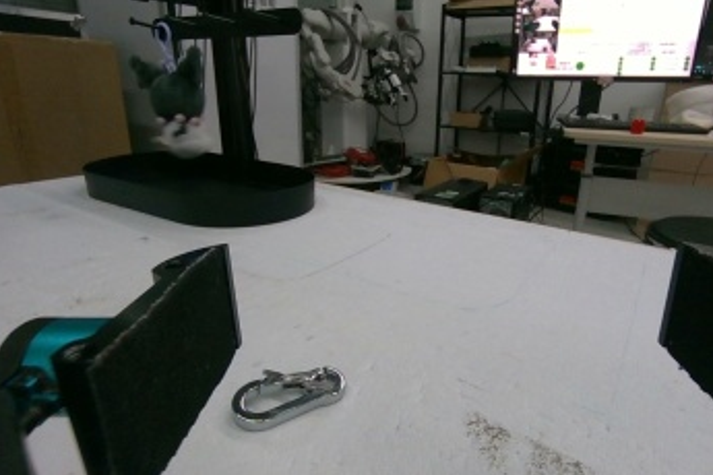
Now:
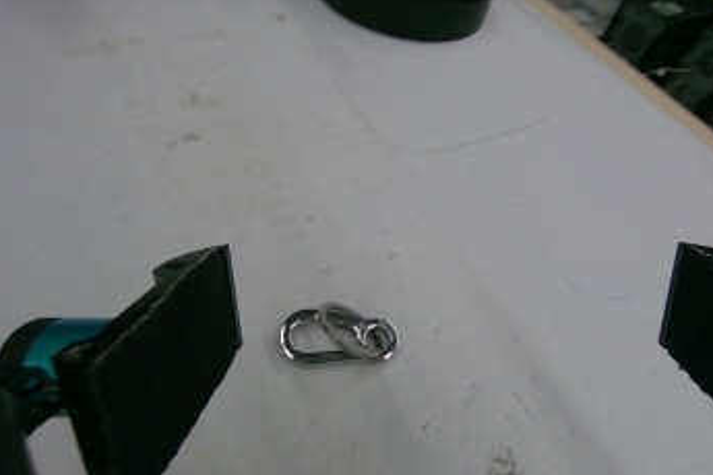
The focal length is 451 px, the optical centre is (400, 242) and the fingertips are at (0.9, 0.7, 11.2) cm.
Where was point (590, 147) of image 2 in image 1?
[431, 240]
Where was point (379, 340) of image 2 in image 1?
[327, 383]
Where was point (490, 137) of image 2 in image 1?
[354, 254]
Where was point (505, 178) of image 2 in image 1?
[377, 271]
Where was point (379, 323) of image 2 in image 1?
[321, 370]
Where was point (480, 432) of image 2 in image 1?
[446, 412]
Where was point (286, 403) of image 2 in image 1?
[261, 459]
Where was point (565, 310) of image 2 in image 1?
[466, 323]
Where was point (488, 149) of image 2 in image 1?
[356, 261]
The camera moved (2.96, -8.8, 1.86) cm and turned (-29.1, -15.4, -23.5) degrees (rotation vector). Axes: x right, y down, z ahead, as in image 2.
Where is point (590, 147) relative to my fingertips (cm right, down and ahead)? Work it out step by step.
Match in image 1: (431, 240)
Lens distortion: small
With the camera's turn undone = (431, 240) rotated by (29.1, 15.4, 23.5) degrees = (622, 32)
Shift in y = 32 - 147 = -115 px
Pixels from centre = 32 - 242 = -210 px
Depth = (focal length * move down - pixels from centre * move ahead) / shift = (451 * (-8.8) - (-210) * 1.86) / (-115) = (-3968.8 - (-390.6)) / (-115) = -3578.2 / (-115) = 31.1 cm
Right of the camera = (x - centre x) * depth / focal length = (590 - 400) * 31.1 / 451 = 13.1 cm
Down from the camera = (y - centre y) * depth / focal length = (147 - 242) * 31.1 / 451 = -6.6 cm
From the fingertips = (right, down, depth) - fingertips = (13.1, -6.6, 31.1) - (0.9, 0.7, 11.2) = (12.2, -7.3, 19.9) cm
Between the fingers? no
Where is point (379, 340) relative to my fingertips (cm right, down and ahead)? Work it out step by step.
Match in image 1: (327, 383)
Lens distortion: small
With the camera's turn undone = (327, 383) rotated by (29.1, 15.4, 23.5) degrees = (447, 138)
Shift in y = 138 - 340 = -202 px
Pixels from centre = 138 - 242 = -104 px
Depth = (focal length * move down - pixels from centre * move ahead) / shift = (451 * (-8.8) - (-104) * 1.86) / (-202) = (-3968.8 - (-193.44)) / (-202) = -3775.36 / (-202) = 18.7 cm
Right of the camera = (x - centre x) * depth / focal length = (379 - 400) * 18.7 / 451 = -0.9 cm
Down from the camera = (y - centre y) * depth / focal length = (340 - 242) * 18.7 / 451 = 4.1 cm
From the fingertips = (right, down, depth) - fingertips = (-0.9, 4.1, 18.7) - (0.9, 0.7, 11.2) = (-1.8, 3.4, 7.5) cm
Between the fingers? no
